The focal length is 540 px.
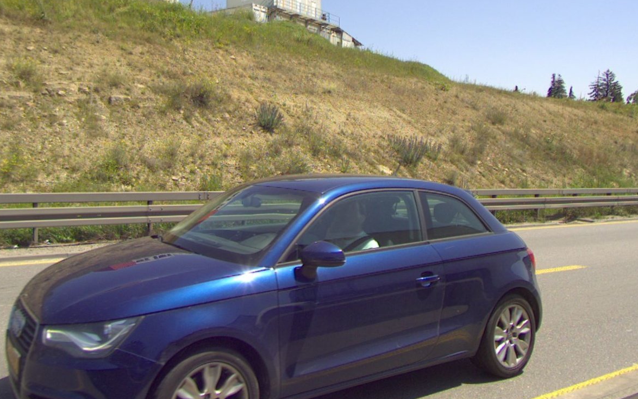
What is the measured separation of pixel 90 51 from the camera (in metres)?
18.1

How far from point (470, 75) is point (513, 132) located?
7.71 meters

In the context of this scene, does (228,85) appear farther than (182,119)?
Yes

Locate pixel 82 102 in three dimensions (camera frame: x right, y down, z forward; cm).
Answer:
(-716, -282, 1534)

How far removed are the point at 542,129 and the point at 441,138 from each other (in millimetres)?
9599

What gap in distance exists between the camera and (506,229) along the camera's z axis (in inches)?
168

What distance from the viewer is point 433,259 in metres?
3.64

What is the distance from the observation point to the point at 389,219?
11.8 feet

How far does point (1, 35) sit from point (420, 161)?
15908mm

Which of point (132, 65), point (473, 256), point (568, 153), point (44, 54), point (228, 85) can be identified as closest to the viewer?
point (473, 256)

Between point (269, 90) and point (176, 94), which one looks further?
point (269, 90)

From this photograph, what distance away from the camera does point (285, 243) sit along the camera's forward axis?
138 inches

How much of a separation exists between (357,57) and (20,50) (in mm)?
16861

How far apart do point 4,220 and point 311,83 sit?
16724mm

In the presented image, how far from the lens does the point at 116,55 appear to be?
18.5m

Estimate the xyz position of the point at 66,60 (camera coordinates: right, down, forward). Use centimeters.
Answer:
(-850, -451, 1691)

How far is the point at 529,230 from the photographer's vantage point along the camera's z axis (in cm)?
444

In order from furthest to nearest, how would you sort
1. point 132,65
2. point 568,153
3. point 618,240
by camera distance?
point 568,153
point 132,65
point 618,240

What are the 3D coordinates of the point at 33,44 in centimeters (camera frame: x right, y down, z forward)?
(-974, -508, 1694)

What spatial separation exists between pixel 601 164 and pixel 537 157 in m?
4.77

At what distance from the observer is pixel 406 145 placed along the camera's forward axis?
20.9 m

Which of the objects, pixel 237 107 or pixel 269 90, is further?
pixel 269 90

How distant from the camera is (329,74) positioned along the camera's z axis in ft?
83.2
